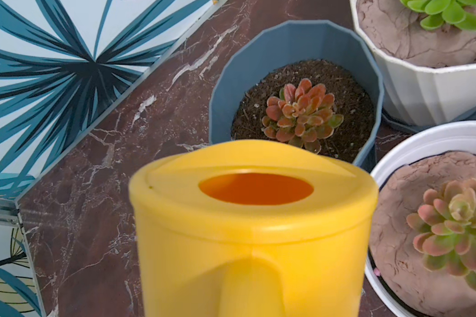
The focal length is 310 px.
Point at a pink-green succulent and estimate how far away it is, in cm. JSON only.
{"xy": [301, 120], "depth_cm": 24.3}
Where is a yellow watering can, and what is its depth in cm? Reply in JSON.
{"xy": [253, 214], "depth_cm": 8.3}
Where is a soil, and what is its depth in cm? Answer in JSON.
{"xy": [353, 102], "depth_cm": 25.1}
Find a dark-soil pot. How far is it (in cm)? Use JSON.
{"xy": [292, 42], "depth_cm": 25.8}
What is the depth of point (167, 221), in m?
0.087
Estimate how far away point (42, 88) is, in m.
0.430
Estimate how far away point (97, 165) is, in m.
0.469
